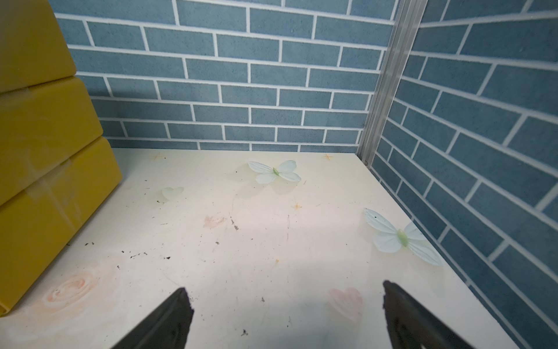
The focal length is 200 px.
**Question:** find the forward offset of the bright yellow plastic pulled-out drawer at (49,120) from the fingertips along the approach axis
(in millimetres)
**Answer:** 151

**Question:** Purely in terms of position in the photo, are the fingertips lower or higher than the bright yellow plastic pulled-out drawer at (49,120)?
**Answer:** lower

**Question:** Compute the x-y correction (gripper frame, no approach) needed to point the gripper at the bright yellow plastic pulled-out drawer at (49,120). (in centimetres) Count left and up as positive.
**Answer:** +25.5, +4.8

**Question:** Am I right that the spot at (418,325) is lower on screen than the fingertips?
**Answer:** yes

